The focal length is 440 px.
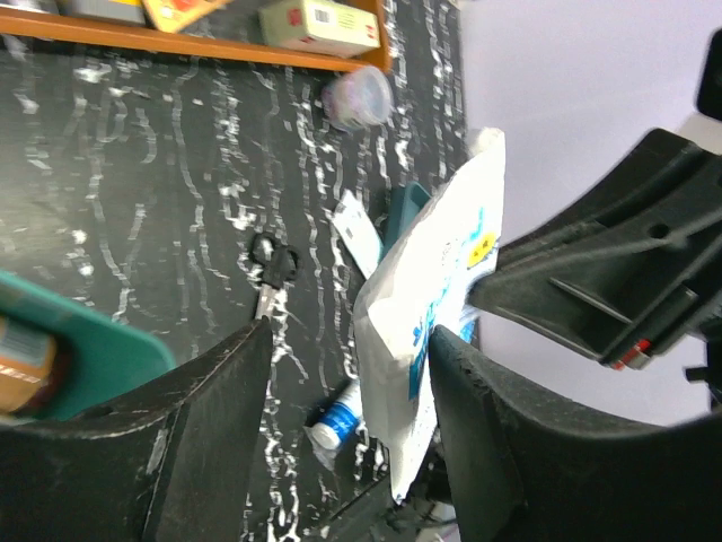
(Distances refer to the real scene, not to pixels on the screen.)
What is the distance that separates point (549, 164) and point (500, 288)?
68.3cm

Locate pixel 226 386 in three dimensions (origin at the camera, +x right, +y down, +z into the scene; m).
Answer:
(-0.028, 0.025, 0.096)

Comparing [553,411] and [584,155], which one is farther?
[584,155]

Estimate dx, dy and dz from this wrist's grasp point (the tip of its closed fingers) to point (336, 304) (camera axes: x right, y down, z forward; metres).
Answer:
(-0.016, 0.015, 0.340)

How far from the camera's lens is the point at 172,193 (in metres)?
0.338

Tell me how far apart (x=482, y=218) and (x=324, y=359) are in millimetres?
342

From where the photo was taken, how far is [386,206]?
0.578m

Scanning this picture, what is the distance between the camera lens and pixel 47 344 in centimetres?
23.3

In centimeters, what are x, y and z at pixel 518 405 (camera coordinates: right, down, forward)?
(2.9, 2.3, 7.7)

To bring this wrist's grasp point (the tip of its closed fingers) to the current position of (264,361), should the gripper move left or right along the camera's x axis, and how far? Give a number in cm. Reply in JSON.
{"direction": "left", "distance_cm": 2.5}

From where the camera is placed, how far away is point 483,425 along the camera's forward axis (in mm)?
83

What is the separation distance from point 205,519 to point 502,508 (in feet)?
0.181

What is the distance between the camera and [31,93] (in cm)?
26.6

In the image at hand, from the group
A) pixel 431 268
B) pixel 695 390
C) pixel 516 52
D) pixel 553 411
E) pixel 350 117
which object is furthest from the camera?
pixel 516 52

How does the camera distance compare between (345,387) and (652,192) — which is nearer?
(652,192)

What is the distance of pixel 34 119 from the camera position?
267mm

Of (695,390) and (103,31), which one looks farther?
(695,390)

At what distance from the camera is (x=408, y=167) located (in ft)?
2.056

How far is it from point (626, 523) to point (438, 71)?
767 mm

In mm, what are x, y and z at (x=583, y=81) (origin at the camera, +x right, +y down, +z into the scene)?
(385, -320, 730)

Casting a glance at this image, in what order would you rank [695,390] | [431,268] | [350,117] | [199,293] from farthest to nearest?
[695,390]
[350,117]
[199,293]
[431,268]

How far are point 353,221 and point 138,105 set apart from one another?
25.5 centimetres

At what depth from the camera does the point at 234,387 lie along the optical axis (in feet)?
0.336

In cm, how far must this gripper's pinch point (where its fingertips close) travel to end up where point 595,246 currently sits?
11.1

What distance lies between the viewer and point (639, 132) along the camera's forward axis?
27.17 inches

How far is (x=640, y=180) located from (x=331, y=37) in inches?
12.35

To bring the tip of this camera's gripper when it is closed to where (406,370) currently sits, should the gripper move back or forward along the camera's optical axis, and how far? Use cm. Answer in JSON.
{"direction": "back", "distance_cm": 3.5}
